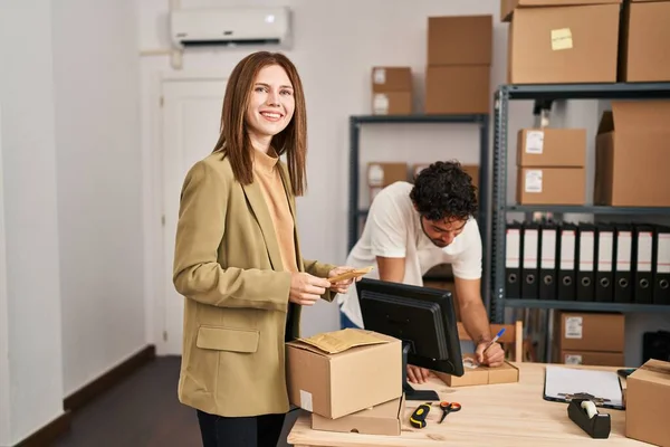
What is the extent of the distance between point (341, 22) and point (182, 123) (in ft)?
4.37

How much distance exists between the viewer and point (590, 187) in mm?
2990

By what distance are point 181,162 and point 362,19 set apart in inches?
64.2

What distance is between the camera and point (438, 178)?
191cm

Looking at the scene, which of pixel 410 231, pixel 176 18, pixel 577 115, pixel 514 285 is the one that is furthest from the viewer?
pixel 176 18

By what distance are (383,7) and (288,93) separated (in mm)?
2879

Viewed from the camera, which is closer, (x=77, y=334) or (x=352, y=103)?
(x=77, y=334)

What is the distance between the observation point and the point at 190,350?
1.40m

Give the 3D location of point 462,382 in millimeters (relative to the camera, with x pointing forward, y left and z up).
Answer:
(1747, -372, -463)

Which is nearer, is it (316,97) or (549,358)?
(549,358)

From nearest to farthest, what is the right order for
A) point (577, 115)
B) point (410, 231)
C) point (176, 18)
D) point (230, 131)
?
point (230, 131) → point (410, 231) → point (577, 115) → point (176, 18)

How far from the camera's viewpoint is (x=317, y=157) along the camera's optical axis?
4188mm

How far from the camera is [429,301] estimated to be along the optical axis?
5.05 ft

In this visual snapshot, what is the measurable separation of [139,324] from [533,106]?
3.10 m

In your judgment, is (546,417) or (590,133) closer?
(546,417)

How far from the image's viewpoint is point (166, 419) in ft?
10.7

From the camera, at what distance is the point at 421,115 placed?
12.4 feet

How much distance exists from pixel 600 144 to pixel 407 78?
4.68 feet

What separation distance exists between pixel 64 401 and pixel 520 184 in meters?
2.70

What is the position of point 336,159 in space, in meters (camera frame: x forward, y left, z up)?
(4.16, -0.01, 0.45)

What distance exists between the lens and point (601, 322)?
2566 millimetres

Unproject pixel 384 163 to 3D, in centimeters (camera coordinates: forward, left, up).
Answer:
(381, -32, 38)

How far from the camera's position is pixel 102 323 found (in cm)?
379
